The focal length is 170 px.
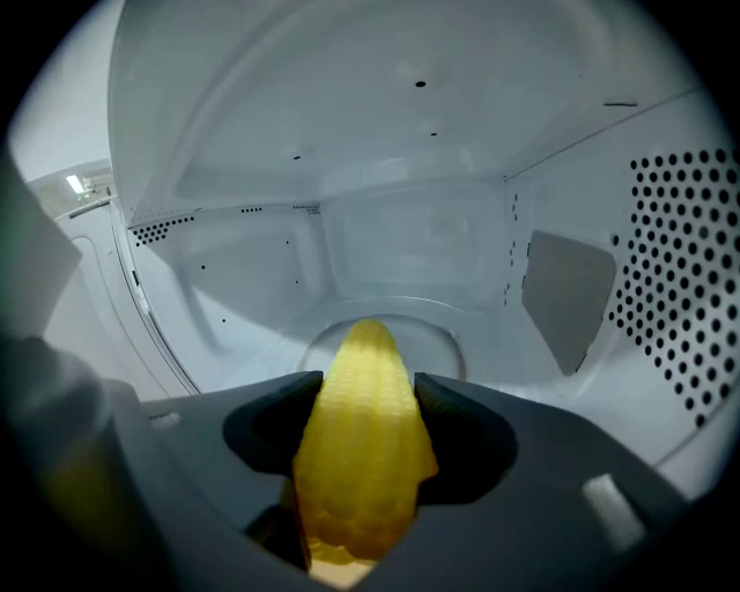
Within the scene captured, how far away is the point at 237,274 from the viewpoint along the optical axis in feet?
0.61

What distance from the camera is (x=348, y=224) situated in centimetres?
27.8

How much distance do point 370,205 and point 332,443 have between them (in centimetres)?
27.4

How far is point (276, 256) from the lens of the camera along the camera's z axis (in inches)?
9.37

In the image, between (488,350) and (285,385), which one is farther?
(488,350)

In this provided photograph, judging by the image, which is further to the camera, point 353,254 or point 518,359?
point 353,254

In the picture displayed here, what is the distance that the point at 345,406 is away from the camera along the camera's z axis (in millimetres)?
71

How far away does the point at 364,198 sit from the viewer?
0.25m

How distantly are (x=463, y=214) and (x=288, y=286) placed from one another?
274 mm

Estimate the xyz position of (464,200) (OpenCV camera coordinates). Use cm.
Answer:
(12.2, -11.9, 19.6)

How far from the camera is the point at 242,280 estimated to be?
0.630 feet

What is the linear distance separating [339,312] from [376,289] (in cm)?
7.3

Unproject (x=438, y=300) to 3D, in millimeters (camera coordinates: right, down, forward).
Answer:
(102, 12, 251)

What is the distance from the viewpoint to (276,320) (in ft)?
0.77

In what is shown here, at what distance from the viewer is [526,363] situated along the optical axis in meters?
0.12

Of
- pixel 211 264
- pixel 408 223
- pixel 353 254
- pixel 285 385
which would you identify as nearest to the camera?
pixel 285 385
